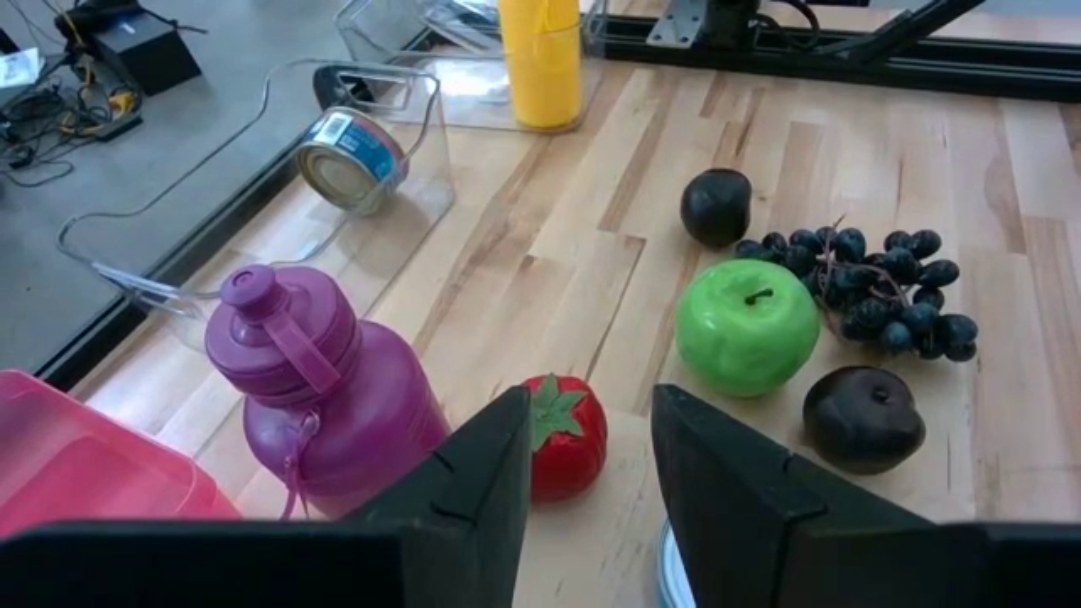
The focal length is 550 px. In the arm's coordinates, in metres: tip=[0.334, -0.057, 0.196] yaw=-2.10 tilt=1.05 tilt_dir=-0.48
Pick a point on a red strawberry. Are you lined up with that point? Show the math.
Red strawberry: at (563, 434)
Spot straight below the gripper: below the picture
Error right in the picture ≈ -0.015 m
Error up in the picture ≈ 0.073 m
Picture right, in the arm's axes = (cos(yaw), sin(yaw)) = (cos(-2.10), sin(-2.10)) = (-0.505, -0.863)
Picture up, in the arm's axes = (-sin(yaw), cos(yaw)) = (0.863, -0.505)
Move = error right · picture right + error up · picture up = -0.015 · (-0.505, -0.863) + 0.073 · (0.863, -0.505) = (0.071, -0.024) m
Target = tip + move = (0.334, -0.057) + (0.071, -0.024) = (0.405, -0.081) m
Length of the move = √(0.071² + (-0.024)²) = 0.075 m
Lined up (within 0.02 m)? 0.075 ≥ 0.02, so no
